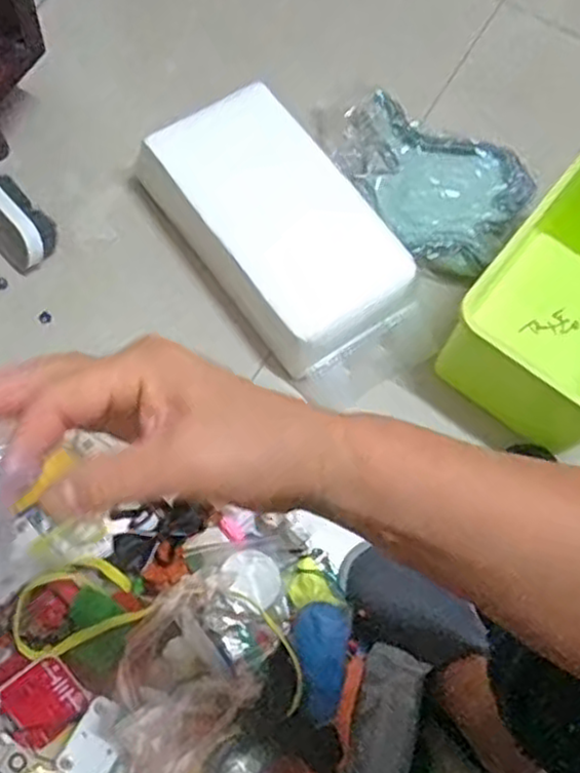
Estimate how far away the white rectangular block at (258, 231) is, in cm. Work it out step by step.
Opposite edges: (185, 118), (360, 340)
Actual size ≈ 31.8 cm
Size in pixels = √((360 - 185)² + (340 - 118)²) = 283 px
Focal length ≈ 740 px
Distance from the camera = focal length · actual size / size in pixels = 740 · 31.8 / 283 = 83.2 cm
